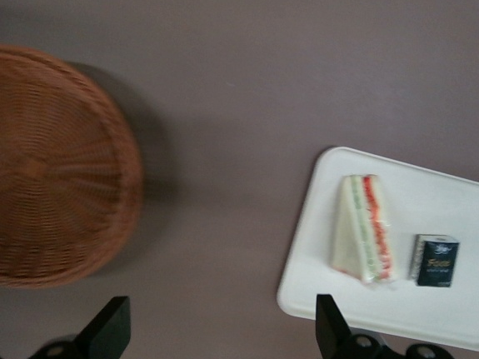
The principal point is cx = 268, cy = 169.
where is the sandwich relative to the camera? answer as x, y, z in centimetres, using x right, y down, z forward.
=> (11.7, 7.2, 39.8)
